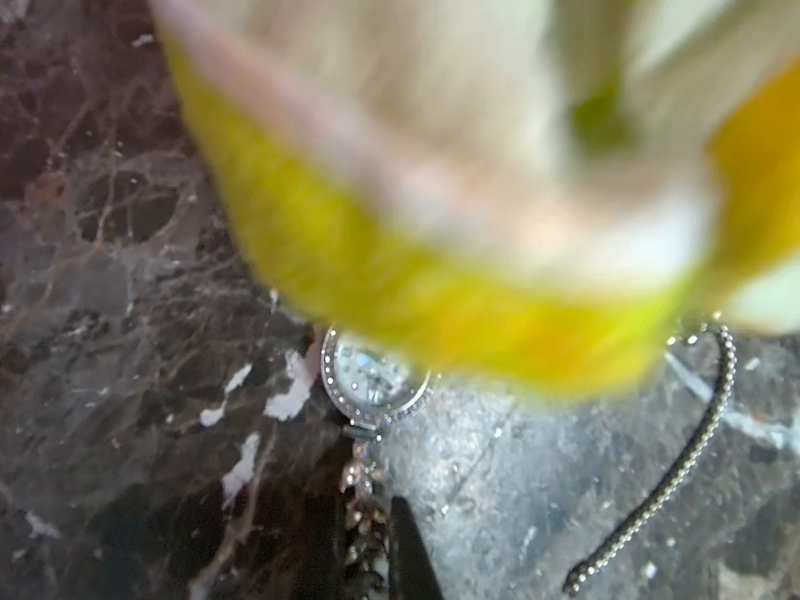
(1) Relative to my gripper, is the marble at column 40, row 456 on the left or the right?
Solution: Left.
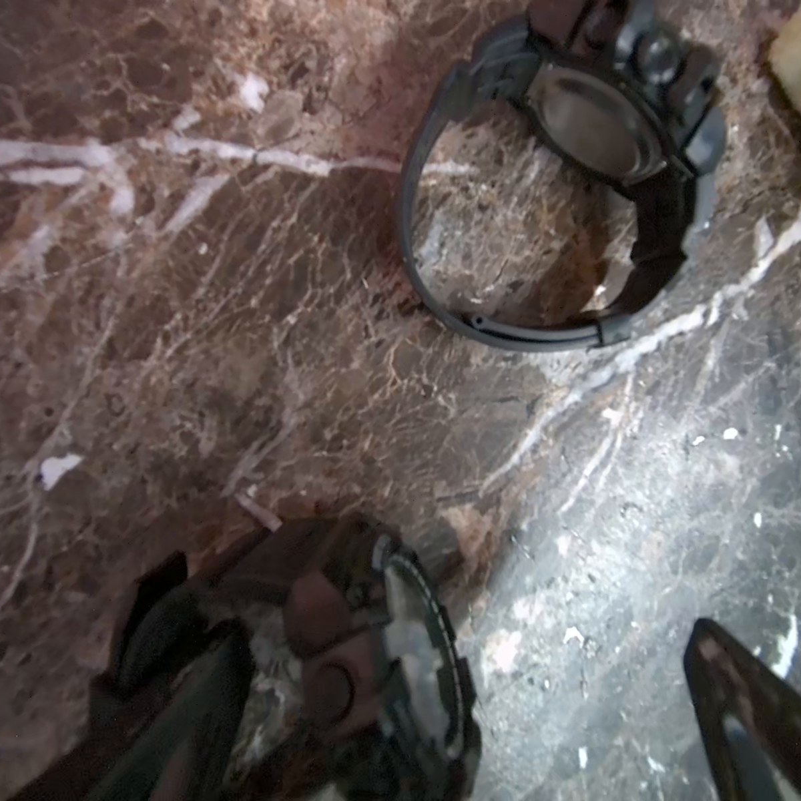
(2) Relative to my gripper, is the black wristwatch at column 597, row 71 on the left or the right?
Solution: Right.
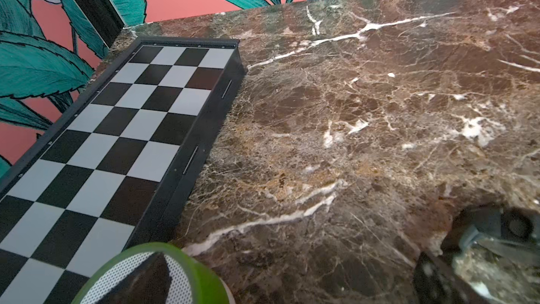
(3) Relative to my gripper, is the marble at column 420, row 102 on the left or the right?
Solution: Right.
